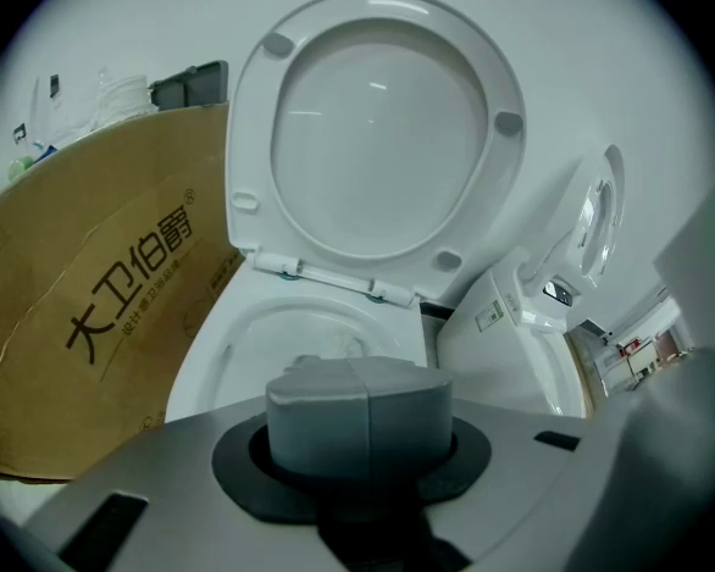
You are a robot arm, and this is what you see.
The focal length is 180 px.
> checking depth order, the spot at pixel (195, 354) or the spot at pixel (199, 210) nearer the camera?
the spot at pixel (195, 354)
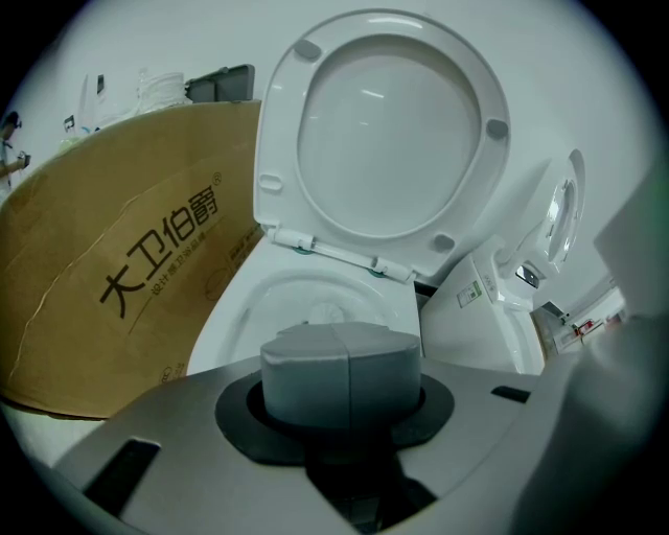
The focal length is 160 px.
> checking depth order, the spot at pixel (465, 246) or the spot at pixel (343, 289) nearer the camera?
the spot at pixel (343, 289)
